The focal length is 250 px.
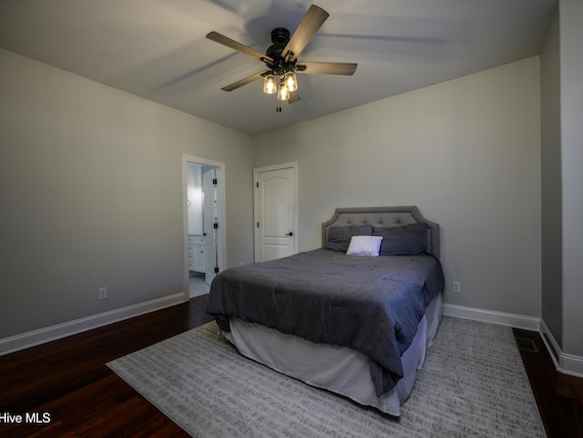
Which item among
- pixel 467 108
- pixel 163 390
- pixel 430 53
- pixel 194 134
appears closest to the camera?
pixel 163 390

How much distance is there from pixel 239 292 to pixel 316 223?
86.0 inches

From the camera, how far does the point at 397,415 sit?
4.72 feet

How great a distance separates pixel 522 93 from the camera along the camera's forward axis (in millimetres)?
2618

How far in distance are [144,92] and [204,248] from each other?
2.71m

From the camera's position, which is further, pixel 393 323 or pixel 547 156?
pixel 547 156

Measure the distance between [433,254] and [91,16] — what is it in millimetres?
3843

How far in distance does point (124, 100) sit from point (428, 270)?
3801mm

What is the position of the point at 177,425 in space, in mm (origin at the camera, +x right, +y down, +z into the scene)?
(-647, 1164, 1421)

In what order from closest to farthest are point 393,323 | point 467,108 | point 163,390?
point 393,323, point 163,390, point 467,108

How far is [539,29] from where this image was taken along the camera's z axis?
2.17 m

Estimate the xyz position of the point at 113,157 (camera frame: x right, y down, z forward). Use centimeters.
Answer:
(-207, -71, 289)

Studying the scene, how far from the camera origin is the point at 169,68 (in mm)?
2531

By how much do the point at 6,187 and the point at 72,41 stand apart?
140cm

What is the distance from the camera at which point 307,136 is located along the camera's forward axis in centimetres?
407

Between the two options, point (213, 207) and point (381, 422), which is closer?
point (381, 422)

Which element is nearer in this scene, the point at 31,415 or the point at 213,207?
the point at 31,415

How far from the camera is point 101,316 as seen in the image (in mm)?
2751

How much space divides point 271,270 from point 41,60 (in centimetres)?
292

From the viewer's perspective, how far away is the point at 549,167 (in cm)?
225

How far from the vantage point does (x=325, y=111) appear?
12.2 feet

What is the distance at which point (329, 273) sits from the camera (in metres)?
2.08

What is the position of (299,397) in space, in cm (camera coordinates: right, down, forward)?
(5, 115, 164)
